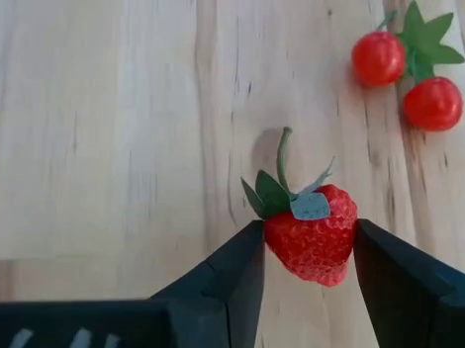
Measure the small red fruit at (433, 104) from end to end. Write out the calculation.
True span ≈ 2.4 cm
Opposite edges: (433, 77), (433, 130)
Span in pixels = 130 - 77 = 53 px
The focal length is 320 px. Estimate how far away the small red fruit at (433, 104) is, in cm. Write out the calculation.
Distance from the camera = focal length * true span / span in pixels = 320 * 2.4 / 53 = 14.5 cm
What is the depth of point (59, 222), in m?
0.125
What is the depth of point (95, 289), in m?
0.123
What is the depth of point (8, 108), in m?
0.131
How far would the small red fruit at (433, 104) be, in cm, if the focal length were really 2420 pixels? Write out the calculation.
Distance from the camera = focal length * true span / span in pixels = 2420 * 2.4 / 53 = 109.6 cm
